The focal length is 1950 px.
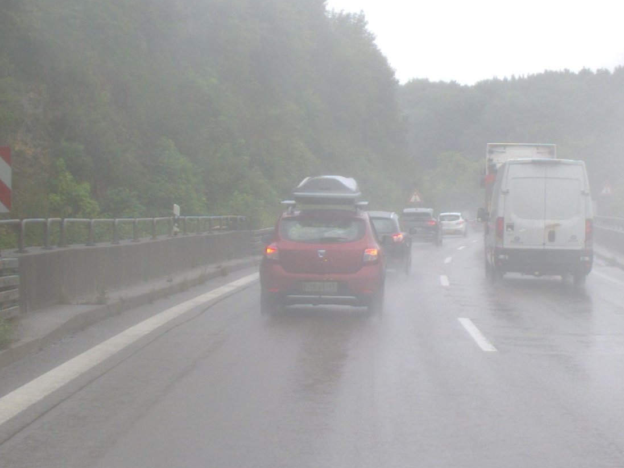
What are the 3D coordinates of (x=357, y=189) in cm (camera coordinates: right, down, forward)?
(61, -59, 2609)

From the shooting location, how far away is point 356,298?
2596cm

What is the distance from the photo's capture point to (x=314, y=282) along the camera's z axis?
2584cm

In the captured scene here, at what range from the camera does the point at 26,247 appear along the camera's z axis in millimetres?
17986

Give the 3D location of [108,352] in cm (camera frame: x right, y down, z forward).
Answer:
(-207, 120, 1984)

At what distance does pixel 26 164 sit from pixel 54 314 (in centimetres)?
445

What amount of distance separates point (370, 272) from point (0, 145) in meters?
5.95

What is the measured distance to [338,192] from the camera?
2607 cm

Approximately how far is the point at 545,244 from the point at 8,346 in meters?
21.2

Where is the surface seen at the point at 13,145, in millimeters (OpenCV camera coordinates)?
(-3372, -992, 22114)

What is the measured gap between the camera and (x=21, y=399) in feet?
58.6

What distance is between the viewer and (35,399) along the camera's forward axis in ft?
58.7

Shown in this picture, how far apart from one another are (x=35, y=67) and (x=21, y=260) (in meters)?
1.77

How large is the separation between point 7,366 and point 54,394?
245cm

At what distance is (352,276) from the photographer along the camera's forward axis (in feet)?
84.8

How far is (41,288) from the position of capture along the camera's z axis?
1809 centimetres

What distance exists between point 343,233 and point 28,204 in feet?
17.6

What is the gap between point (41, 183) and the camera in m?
22.1
